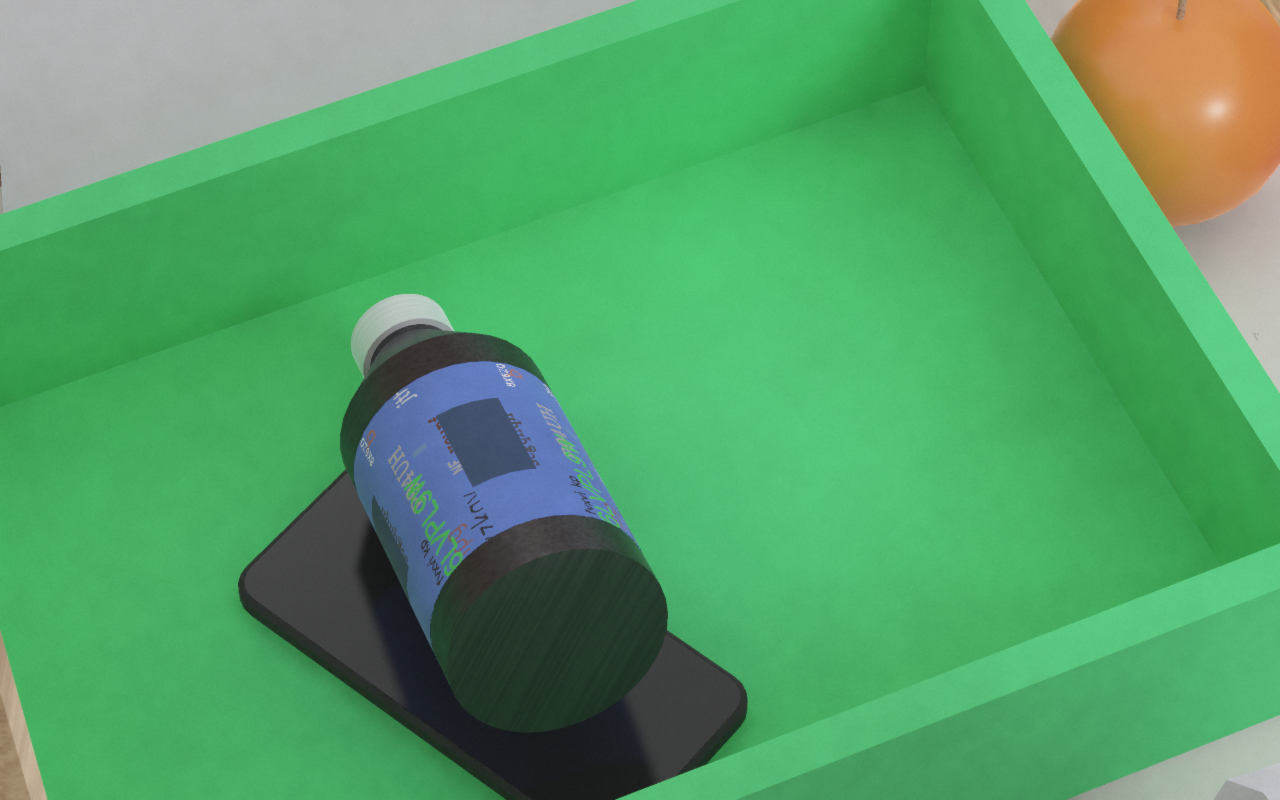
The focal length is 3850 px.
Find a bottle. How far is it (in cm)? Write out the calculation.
Position in the image: (496, 522)
Edges: (389, 557), (588, 457)
Apparent span = sqrt((588 - 389)^2 + (557 - 457)^2) = 223 px
Real span ≈ 6.1 cm
Distance = focal length * real span / apparent span = 3850 * 6.1 / 223 = 105.3 cm
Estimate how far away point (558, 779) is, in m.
1.074
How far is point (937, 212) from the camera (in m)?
1.197
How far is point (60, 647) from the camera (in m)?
1.109
